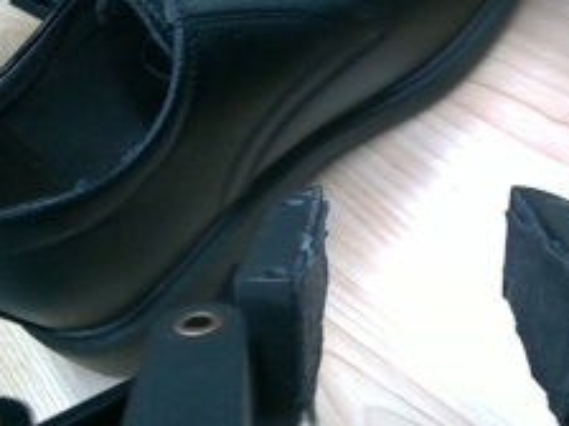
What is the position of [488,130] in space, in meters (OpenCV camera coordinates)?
(0.081, -0.033, 0.210)

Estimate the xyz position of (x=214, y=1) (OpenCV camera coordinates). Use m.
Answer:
(-0.019, -0.059, 0.156)

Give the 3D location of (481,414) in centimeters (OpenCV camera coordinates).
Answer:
(6.1, 6.3, 16.6)

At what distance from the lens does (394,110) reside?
0.712 ft

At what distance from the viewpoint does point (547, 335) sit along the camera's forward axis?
80 mm

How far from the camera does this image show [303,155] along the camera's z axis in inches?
8.06

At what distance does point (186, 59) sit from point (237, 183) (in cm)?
4.9

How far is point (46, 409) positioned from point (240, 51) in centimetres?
16.3

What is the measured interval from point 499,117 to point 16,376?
8.80 inches

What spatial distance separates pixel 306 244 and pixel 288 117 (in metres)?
0.105

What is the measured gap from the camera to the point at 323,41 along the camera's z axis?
17.3 centimetres

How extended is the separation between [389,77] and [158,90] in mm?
87

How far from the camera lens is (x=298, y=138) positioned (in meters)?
0.194

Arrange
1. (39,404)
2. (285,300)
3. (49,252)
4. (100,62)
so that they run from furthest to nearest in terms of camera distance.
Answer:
1. (39,404)
2. (100,62)
3. (49,252)
4. (285,300)

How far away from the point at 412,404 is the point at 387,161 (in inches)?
3.78

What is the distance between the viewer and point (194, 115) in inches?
6.19

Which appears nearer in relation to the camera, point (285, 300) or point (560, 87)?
point (285, 300)

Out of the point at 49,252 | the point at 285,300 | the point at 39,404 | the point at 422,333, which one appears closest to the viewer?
the point at 285,300

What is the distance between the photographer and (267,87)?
0.554 feet

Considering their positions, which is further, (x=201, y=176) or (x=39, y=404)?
(x=39, y=404)

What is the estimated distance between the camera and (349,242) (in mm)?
213

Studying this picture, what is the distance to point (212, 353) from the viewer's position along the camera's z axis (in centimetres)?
6.7
